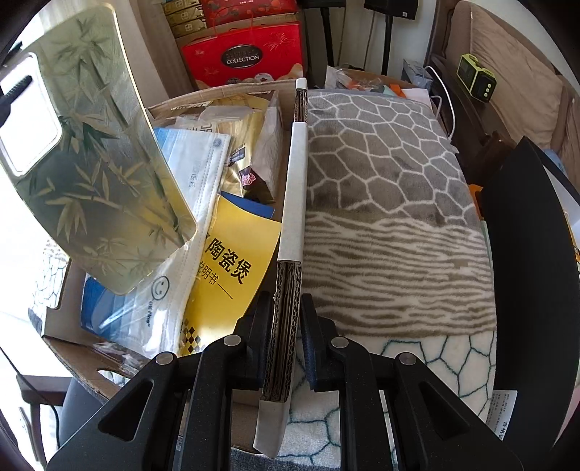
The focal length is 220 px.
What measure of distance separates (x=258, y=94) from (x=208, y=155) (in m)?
0.079

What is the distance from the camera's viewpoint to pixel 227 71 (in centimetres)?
48.3

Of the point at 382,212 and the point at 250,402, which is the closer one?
the point at 250,402

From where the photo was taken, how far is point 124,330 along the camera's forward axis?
0.110m

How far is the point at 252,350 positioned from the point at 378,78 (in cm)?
75.4

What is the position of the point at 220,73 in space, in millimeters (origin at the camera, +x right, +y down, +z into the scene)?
(-185, -478, 488)

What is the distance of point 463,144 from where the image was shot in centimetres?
34.0

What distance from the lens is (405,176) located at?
6.94 inches

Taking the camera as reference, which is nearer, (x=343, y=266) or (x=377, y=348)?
(x=377, y=348)

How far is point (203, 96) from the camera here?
17.5 centimetres

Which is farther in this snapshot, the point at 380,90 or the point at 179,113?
the point at 380,90

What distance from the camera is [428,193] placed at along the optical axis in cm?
16.6

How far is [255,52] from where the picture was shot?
0.428m

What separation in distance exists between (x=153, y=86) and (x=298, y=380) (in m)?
0.683

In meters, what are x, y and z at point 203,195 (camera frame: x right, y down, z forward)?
(-0.052, -0.029, 0.134)

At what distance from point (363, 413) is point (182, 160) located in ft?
0.558

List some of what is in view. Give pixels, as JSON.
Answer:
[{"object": "bamboo look", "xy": [94, 163]}, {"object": "yellow booklet", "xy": [232, 283]}]

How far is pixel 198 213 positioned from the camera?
0.131 metres
